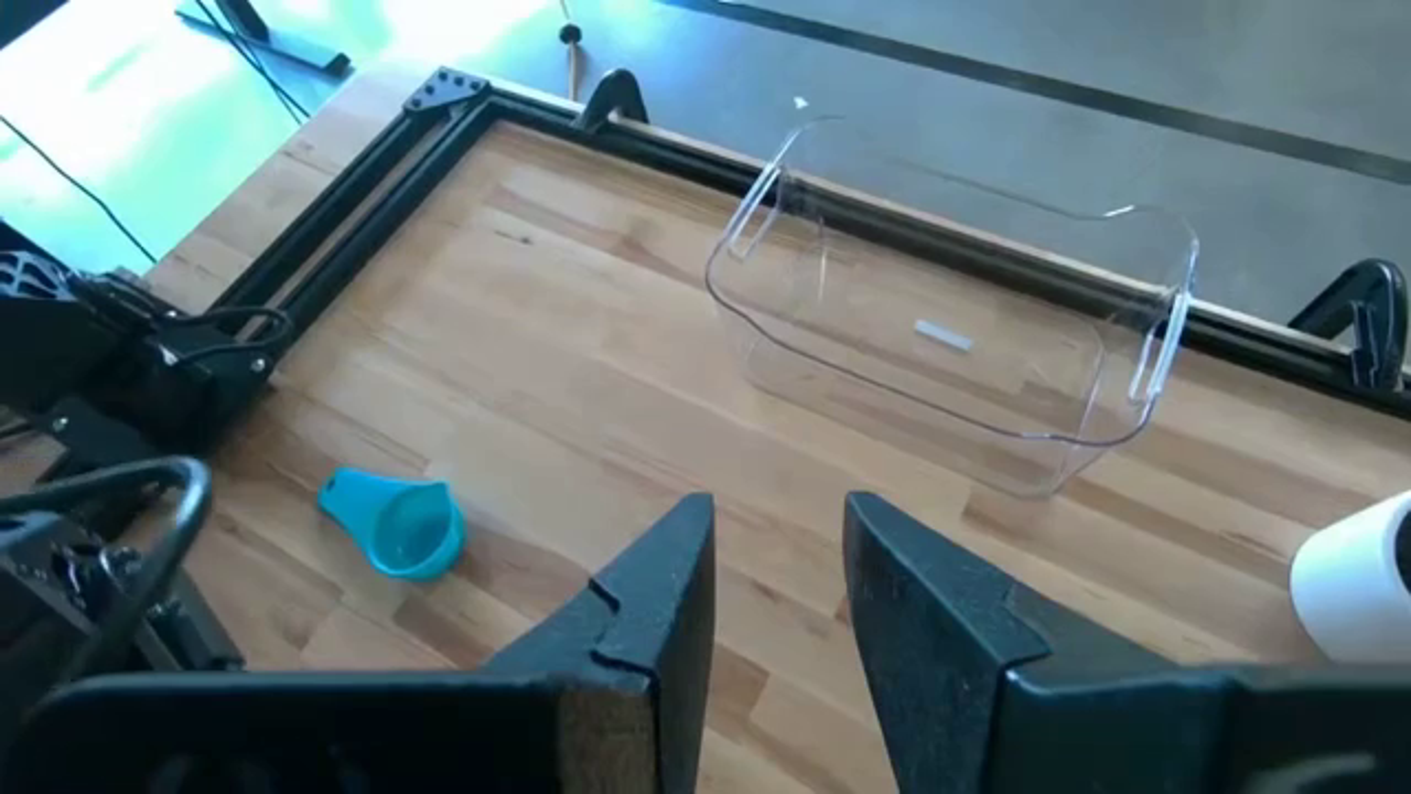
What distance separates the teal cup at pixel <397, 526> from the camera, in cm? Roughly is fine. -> roughly 47cm
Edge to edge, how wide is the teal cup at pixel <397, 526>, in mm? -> roughly 62mm
